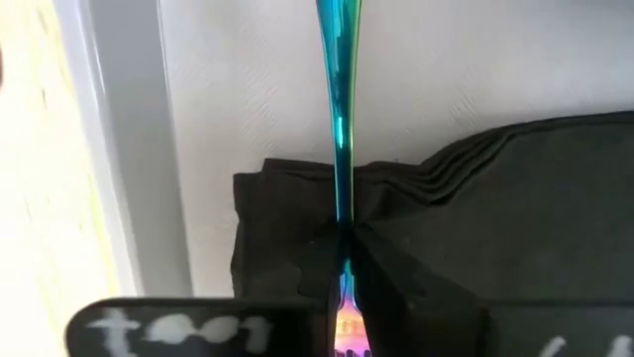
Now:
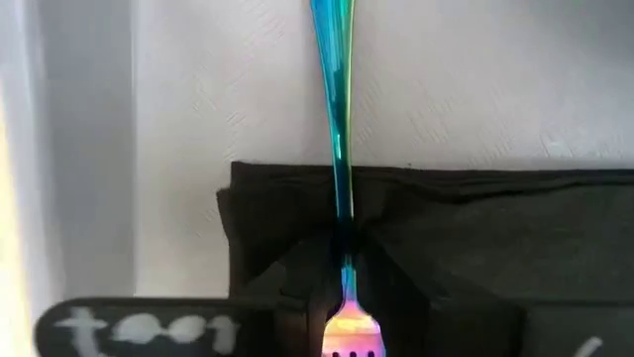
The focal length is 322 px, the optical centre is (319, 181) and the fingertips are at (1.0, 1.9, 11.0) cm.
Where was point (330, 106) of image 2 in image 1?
[330, 83]
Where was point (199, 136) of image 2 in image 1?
[225, 129]
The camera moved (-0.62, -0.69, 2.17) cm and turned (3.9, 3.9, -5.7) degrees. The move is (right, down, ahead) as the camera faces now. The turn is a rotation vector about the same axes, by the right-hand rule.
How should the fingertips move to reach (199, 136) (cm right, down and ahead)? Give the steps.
Same point in image 1: (225, 129)
Lens distortion: small
With the camera's turn undone = (225, 129) rotated by (-3.9, -3.9, 5.7) degrees = (206, 140)
Parallax in x = 206 − 199 = 7 px, too small to triangulate
Depth ≈ 11.0 cm
Right of the camera = (x − centre x) × depth / focal length = (199 − 319) × 11.0 / 322 = -4.1 cm
Down from the camera = (y − centre y) × depth / focal length = (136 − 181) × 11.0 / 322 = -1.5 cm
From the fingertips = (right, down, depth) − fingertips = (-4.1, -1.5, 11.0) − (1.0, 1.9, 11.0) = (-5.1, -3.4, 0.0) cm
Is that point where the fingertips would close? no
